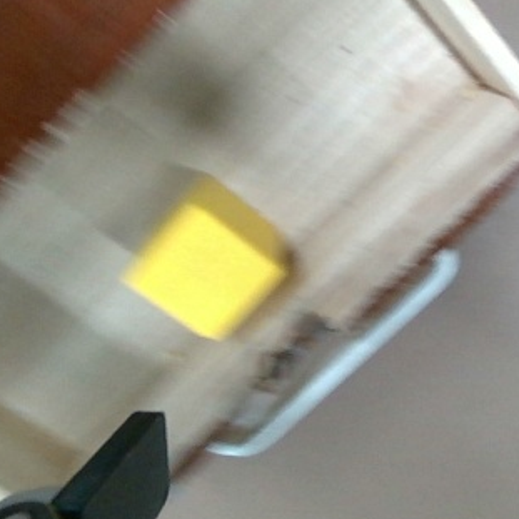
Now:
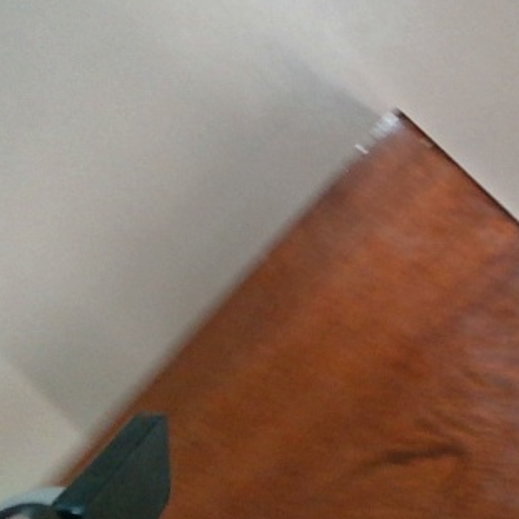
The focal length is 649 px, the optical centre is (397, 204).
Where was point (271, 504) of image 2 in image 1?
out of view
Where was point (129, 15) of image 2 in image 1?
out of view
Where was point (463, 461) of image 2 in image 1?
out of view
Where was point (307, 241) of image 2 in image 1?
out of view
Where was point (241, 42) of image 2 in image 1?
out of view
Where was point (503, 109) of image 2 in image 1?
out of view
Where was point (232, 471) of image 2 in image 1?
out of view
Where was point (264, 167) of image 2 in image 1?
out of view
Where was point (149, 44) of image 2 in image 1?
out of view
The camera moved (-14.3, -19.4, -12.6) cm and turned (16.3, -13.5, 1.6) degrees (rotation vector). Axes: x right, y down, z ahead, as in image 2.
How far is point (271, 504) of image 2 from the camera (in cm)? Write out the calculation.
Match in image 1: out of view, so can't triangulate
Depth by eye ≈ 36.7 cm
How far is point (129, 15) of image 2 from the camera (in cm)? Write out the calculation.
Match in image 1: out of view, so can't triangulate
Depth by eye ≈ 58.5 cm
